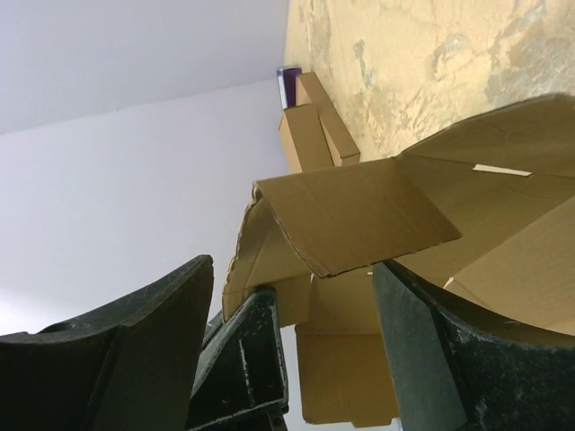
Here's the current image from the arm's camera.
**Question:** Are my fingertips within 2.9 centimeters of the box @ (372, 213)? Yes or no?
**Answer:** no

